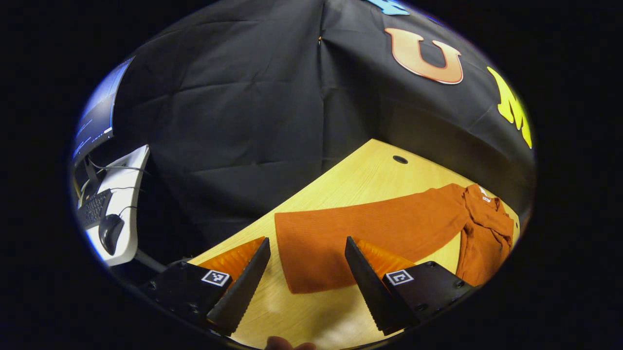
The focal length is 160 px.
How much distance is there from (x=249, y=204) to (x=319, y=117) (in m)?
0.509

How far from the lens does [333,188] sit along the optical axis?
11.01 inches

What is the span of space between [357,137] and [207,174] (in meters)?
0.632

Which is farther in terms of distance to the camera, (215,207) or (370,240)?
(215,207)

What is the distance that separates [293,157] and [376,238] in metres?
0.496

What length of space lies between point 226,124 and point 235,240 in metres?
0.462

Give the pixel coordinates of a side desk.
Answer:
[127,194]

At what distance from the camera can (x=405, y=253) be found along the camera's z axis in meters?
0.155

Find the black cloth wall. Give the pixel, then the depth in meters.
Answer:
[233, 121], 0.462 meters

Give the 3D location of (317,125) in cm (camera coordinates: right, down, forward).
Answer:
(2.9, -23.7, 58.1)

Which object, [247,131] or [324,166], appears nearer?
[247,131]

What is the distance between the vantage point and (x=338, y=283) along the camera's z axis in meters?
0.127

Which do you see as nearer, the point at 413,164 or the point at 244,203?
the point at 413,164

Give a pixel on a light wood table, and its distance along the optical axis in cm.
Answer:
(360, 170), 34.5 cm

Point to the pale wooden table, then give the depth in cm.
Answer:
(340, 194), 26.4 cm

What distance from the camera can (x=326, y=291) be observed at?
11.8 centimetres

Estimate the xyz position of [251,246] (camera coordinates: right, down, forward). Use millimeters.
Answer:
(-53, 70, 123)

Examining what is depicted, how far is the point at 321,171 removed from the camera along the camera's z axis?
690 mm

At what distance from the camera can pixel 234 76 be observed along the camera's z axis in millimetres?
377

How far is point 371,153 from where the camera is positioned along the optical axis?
448 mm

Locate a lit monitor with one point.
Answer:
[97, 116]

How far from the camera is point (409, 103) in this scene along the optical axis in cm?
39.2
